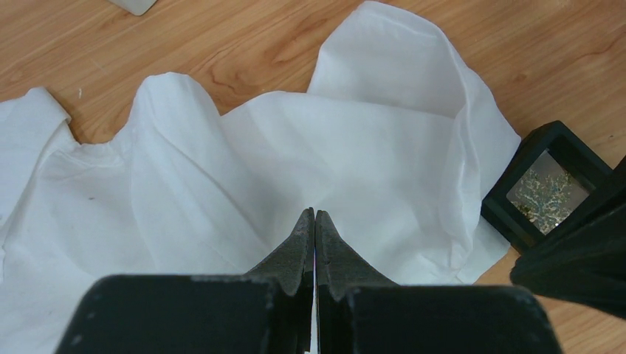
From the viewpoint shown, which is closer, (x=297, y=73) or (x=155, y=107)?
(x=155, y=107)

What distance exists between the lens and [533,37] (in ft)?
0.71

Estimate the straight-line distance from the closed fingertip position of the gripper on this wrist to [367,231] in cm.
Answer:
3.9

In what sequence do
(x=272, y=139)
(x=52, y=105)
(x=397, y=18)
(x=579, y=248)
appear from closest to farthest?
1. (x=579, y=248)
2. (x=397, y=18)
3. (x=272, y=139)
4. (x=52, y=105)

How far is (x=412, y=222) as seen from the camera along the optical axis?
172 mm

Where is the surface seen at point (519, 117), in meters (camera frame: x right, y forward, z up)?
(0.135, 0.213, 0.042)

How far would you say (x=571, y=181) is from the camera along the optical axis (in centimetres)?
20.8

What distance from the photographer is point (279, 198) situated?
0.567 feet

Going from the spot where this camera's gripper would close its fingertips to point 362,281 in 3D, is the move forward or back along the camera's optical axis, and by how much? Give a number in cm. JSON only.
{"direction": "back", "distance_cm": 7.5}

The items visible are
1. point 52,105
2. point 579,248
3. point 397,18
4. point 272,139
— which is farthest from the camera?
point 52,105

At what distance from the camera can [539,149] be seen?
0.19 meters

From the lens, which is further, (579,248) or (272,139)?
(272,139)

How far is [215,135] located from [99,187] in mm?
108

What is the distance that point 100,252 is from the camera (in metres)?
0.18

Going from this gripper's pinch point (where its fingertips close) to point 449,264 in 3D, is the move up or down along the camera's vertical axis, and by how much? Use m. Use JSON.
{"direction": "down", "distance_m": 0.025}

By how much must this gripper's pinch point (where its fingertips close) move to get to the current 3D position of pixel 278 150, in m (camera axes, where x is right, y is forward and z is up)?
(-0.021, 0.028, 0.034)

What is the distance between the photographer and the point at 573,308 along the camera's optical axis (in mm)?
204

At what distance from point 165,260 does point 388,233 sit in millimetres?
110

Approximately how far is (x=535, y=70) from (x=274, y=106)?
0.589ft

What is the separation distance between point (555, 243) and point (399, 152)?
0.08 metres

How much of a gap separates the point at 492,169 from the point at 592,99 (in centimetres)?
11.6

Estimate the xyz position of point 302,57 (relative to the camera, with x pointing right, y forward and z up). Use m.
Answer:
(-0.011, 0.219, 0.084)

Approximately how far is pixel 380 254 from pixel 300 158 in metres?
0.07

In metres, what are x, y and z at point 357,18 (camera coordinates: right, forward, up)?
(0.020, 0.166, 0.084)

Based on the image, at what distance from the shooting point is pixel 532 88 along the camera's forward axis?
0.702ft

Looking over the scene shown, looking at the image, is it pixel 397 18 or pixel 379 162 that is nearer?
pixel 397 18

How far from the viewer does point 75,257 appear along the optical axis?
0.589ft
